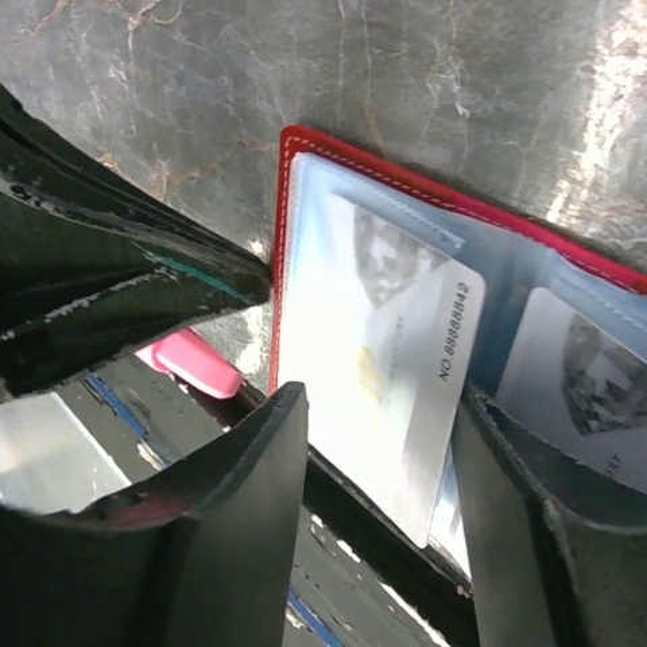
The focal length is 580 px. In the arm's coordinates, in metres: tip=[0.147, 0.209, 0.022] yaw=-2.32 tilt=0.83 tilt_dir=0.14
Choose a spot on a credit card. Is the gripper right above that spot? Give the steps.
Credit card: at (398, 353)
Where the gripper would land: (389, 387)
Offset right in the picture ≈ 0.004 m
Offset up in the picture ≈ 0.010 m
Picture right, in the arm's axes = (cos(yaw), sin(yaw)) = (cos(-2.32), sin(-2.32)) = (-0.681, -0.732)
Picture up, in the arm's axes = (-sin(yaw), cos(yaw)) = (0.732, -0.681)
Move = offset right × picture right + offset up × picture up = 0.004 × (-0.681, -0.732) + 0.010 × (0.732, -0.681) = (0.005, -0.010) m
Goal = tip + move = (0.147, 0.209) + (0.005, -0.010) = (0.152, 0.199) m
Distance to move = √(0.005² + (-0.010)²) = 0.011 m
Lined up (within 0.02 m)? 0.011 < 0.02, so yes
